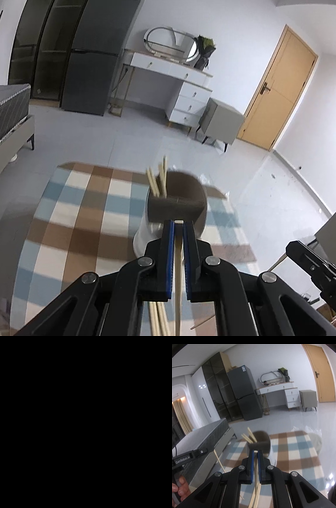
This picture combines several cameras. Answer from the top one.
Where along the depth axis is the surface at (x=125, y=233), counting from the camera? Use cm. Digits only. 38.2
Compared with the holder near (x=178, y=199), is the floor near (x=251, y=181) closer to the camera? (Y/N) N
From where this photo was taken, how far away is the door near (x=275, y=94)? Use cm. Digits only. 233.2
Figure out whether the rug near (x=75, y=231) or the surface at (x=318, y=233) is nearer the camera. rug near (x=75, y=231)
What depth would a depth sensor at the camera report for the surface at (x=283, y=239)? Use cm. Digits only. 106.5
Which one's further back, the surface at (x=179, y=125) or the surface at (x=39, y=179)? surface at (x=179, y=125)
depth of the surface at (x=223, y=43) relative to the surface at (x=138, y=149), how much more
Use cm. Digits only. 39.5
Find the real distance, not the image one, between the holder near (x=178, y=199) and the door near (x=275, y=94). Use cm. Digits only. 289.8
